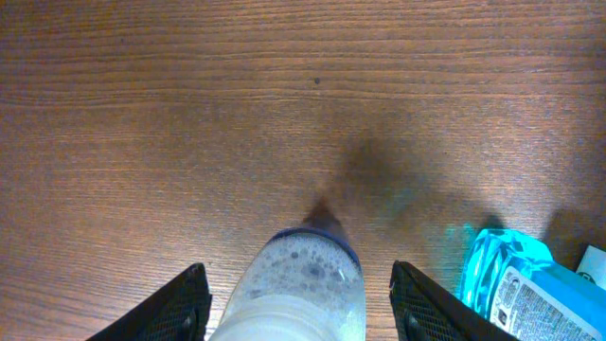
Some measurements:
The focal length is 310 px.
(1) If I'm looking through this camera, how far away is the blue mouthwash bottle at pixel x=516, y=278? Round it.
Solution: 14 cm
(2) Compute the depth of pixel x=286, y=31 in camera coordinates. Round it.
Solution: 19 cm
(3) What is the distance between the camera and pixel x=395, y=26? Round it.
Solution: 18 cm
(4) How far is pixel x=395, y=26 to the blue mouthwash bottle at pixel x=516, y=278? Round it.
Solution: 15 cm
